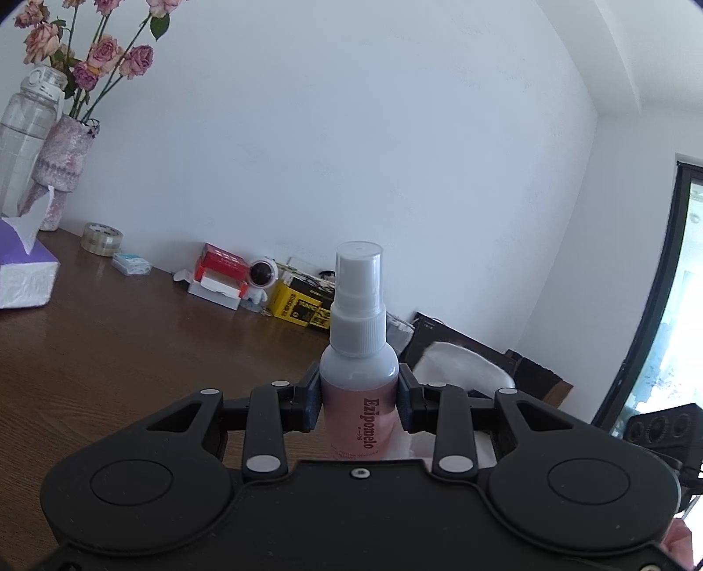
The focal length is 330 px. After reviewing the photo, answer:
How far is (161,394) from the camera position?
11.57 inches

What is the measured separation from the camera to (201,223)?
69.4 cm

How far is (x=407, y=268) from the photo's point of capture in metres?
1.032

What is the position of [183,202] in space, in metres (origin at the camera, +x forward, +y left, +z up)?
(0.657, 0.405, 0.199)

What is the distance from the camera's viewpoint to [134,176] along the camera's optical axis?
1.883ft

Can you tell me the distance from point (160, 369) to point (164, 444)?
34.2cm

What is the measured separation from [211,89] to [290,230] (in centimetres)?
41.3

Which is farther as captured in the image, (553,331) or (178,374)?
(553,331)

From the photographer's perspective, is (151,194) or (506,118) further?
(506,118)

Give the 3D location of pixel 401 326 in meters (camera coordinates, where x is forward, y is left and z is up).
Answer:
(0.852, -0.107, -0.096)

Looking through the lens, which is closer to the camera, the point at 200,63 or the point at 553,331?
the point at 200,63

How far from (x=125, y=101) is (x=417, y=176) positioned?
0.827 metres

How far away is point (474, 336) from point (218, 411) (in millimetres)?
1341

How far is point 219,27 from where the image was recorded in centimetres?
53.5

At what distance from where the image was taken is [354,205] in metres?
0.874

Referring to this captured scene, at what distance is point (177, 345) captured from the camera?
1.346 feet

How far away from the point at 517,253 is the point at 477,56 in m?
0.812

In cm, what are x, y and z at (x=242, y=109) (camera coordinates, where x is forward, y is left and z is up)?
(64.8, 27.6, 42.1)

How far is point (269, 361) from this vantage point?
528mm

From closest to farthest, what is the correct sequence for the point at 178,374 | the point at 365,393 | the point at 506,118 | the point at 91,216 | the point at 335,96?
the point at 365,393, the point at 178,374, the point at 91,216, the point at 335,96, the point at 506,118

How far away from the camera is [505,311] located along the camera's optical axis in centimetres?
136.8

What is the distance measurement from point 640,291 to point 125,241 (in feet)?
5.893

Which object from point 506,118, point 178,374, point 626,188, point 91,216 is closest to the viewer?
point 178,374
